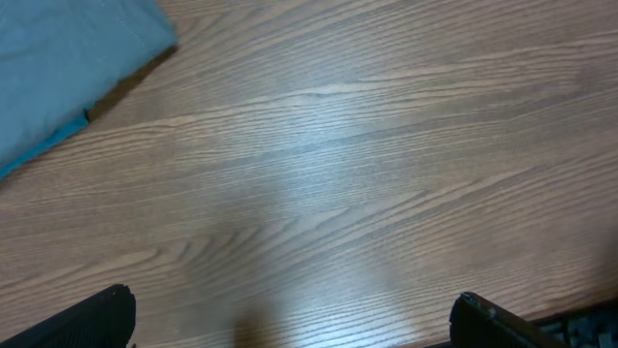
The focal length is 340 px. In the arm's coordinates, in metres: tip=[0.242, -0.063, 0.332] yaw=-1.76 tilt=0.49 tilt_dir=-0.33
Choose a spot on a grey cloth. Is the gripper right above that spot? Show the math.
Grey cloth: pixel (54, 49)
Going straight down, the gripper lands at: (275, 218)
Error right in the picture ≈ -0.237 m
Error up in the picture ≈ 0.184 m
Picture right, in the arm's axes = (cos(yaw), sin(yaw)) = (cos(-1.76), sin(-1.76)) = (-0.188, -0.982)
Picture up, in the arm's axes = (-sin(yaw), cos(yaw)) = (0.982, -0.188)
Move = error right × picture right + error up × picture up = -0.237 × (-0.188, -0.982) + 0.184 × (0.982, -0.188) = (0.225, 0.198) m
Target = tip + move = (0.242, -0.063) + (0.225, 0.198) = (0.467, 0.135) m
Distance to move = √(0.225² + 0.198²) = 0.300 m
Lined up (within 0.02 m)? 0.300 ≥ 0.02, so no
